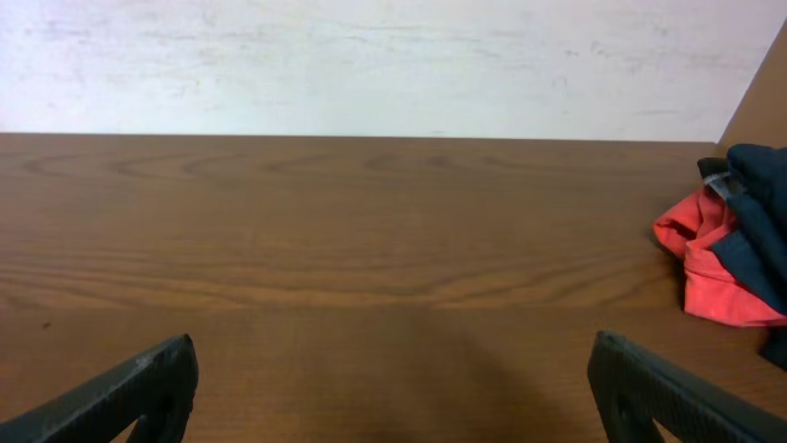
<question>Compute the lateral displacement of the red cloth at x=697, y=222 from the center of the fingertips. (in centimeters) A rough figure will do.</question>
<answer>28 cm to the right</answer>
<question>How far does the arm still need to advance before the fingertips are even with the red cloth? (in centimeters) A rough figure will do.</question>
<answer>26 cm</answer>
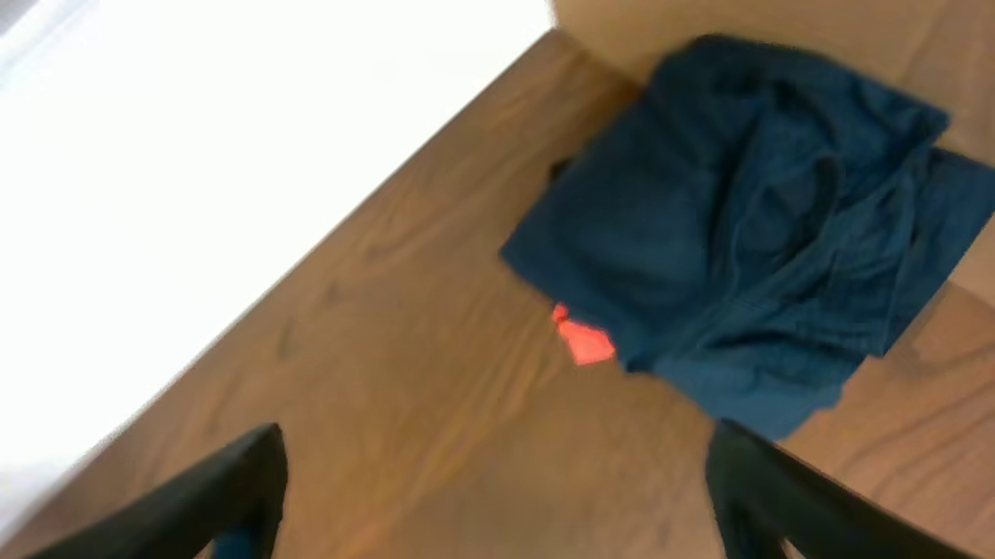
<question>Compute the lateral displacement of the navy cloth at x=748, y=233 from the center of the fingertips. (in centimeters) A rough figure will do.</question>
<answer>19 cm to the right</answer>
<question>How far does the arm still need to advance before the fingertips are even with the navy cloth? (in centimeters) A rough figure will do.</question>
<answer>29 cm</answer>
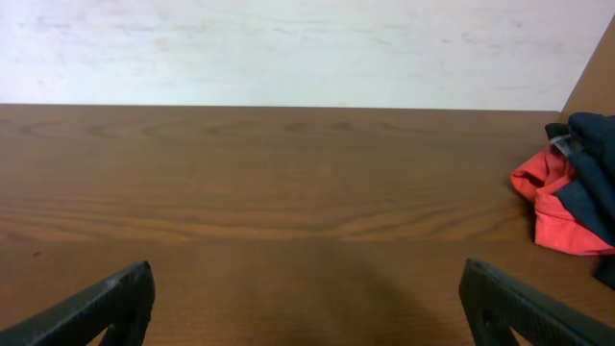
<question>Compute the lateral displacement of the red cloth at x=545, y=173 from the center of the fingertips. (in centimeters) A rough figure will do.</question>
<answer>28 cm to the right</answer>
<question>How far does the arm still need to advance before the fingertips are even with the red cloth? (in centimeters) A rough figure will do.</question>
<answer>26 cm</answer>
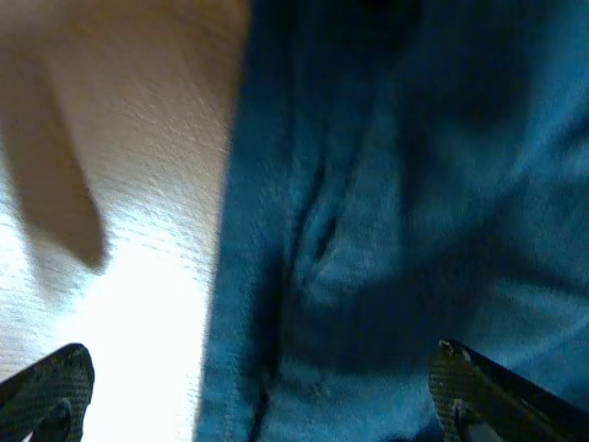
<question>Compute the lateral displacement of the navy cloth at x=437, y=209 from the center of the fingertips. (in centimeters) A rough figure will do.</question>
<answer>6 cm to the right</answer>
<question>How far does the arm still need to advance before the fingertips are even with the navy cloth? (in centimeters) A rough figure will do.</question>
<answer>5 cm</answer>
